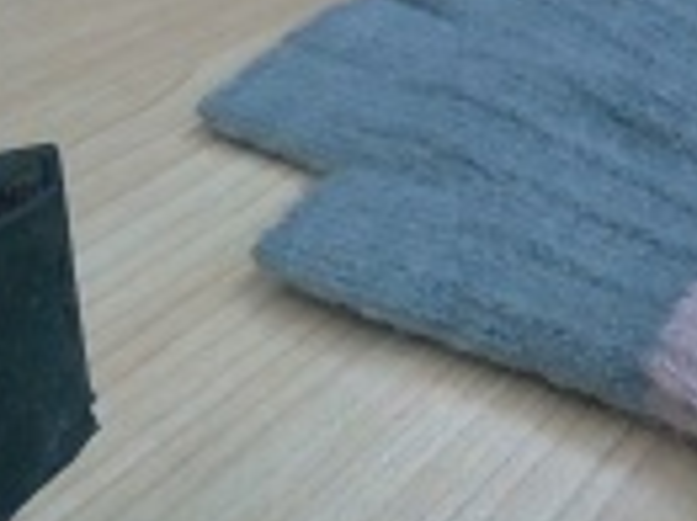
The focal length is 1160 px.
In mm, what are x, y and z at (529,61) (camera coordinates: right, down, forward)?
(34, -37, 210)

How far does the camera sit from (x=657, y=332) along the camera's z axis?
0.155 meters

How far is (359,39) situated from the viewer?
0.222 metres

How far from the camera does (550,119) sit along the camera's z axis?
0.641 ft

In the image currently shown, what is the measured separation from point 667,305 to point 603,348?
11mm

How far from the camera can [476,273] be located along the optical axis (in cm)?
17.1

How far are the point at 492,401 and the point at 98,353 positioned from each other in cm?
6.0

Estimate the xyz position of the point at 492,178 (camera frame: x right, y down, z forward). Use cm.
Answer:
(2.4, -1.4, 18.8)

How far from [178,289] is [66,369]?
9.7 centimetres

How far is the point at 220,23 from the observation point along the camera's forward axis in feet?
0.822

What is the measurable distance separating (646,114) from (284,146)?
0.064 m

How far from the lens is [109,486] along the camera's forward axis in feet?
0.537

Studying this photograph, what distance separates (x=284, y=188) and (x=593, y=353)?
0.232 feet

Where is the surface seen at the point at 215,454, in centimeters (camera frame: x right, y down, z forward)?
(-1.7, 2.6, 16.6)

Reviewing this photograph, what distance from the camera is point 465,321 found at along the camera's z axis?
0.552 feet

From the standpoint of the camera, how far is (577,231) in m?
0.176

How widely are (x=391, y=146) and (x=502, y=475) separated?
0.066 meters

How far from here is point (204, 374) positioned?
0.176 metres
